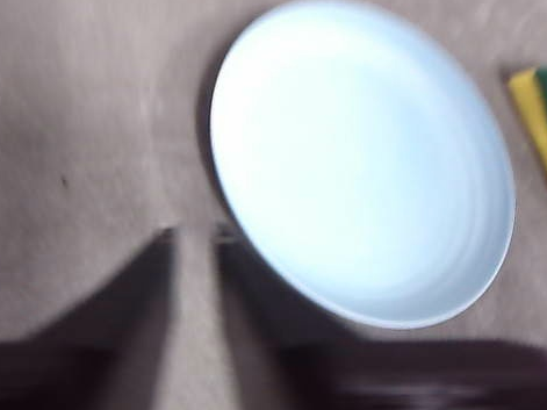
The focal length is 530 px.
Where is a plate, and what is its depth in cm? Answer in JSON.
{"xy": [361, 156], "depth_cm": 33.4}
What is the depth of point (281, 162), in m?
0.314
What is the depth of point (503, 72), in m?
0.418
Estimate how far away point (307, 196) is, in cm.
31.1
